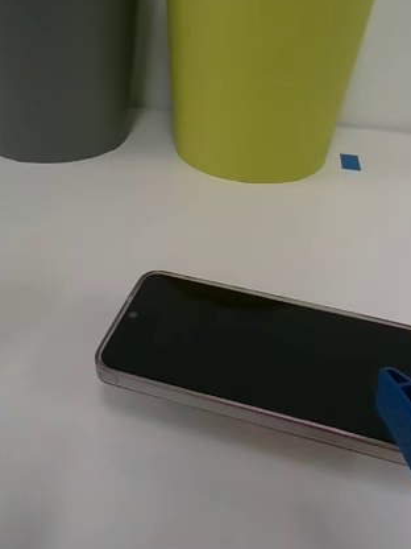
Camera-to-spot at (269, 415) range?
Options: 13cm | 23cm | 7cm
23cm
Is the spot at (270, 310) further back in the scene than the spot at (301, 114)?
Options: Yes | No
No
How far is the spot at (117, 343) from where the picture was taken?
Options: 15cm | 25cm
25cm
